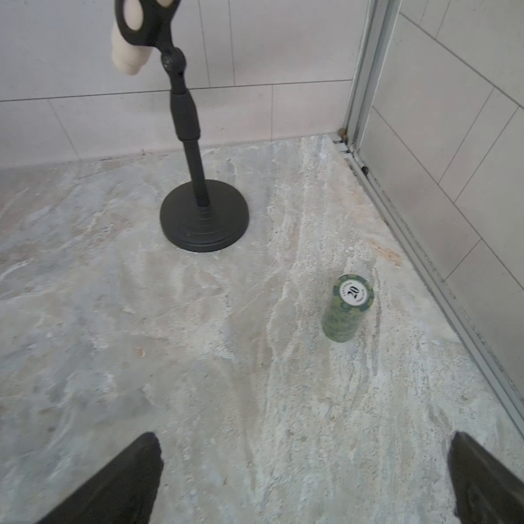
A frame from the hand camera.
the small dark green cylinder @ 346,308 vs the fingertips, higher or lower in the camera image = higher
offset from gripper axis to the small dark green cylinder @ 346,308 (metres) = 0.041 to the right, then 0.057 down
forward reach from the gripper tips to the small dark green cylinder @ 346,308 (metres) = 0.168
